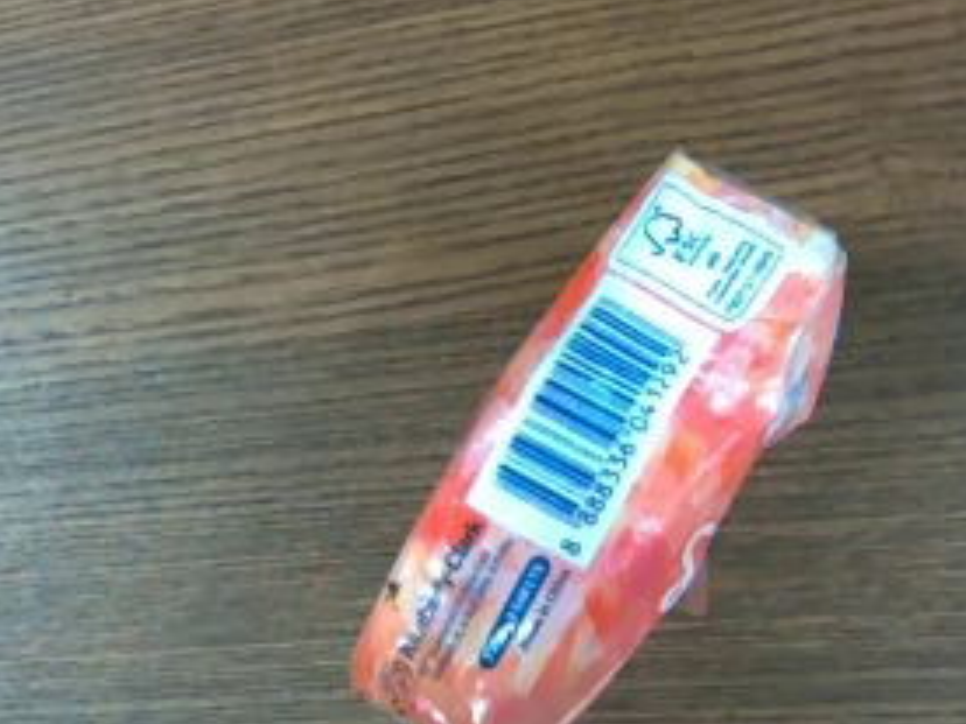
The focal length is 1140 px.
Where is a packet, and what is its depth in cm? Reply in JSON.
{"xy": [670, 365], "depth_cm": 12.6}
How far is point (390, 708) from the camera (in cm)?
13.3
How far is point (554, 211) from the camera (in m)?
0.185
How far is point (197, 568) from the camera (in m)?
0.191
